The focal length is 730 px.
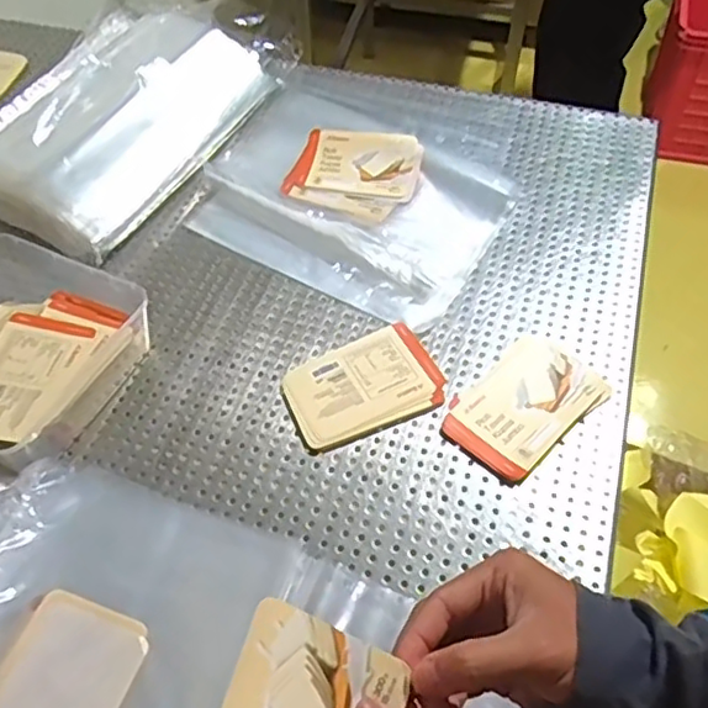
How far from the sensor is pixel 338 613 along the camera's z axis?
1.791 ft

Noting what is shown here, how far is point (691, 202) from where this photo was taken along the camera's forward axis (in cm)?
213.2

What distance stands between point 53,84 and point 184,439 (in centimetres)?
49.9

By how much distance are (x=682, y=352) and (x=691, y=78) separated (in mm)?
843

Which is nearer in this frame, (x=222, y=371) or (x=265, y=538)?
(x=265, y=538)

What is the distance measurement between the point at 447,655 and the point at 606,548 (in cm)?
29.3

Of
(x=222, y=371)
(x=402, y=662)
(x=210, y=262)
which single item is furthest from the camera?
(x=210, y=262)

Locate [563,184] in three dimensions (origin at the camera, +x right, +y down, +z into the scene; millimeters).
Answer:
(238, -193, 828)

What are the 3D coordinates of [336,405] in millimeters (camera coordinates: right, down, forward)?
(-16, 47, 663)

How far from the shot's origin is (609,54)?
1.543 meters

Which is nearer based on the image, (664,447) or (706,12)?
(664,447)

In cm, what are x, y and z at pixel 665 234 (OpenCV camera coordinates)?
(93.2, -35.6, 218.2)

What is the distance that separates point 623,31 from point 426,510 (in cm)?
124.5

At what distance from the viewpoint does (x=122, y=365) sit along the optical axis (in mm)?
697

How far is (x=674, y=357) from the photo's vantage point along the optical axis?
234.9 centimetres

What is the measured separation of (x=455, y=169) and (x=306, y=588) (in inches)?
19.28

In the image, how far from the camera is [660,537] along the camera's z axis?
3.803 ft

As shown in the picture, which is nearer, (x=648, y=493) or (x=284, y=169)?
(x=284, y=169)

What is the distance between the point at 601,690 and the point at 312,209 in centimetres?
58.9

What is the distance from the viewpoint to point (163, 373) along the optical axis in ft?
2.295

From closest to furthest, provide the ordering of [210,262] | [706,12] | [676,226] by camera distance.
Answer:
[210,262], [706,12], [676,226]

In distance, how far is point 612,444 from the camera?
62.9 centimetres

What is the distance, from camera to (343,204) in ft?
2.635
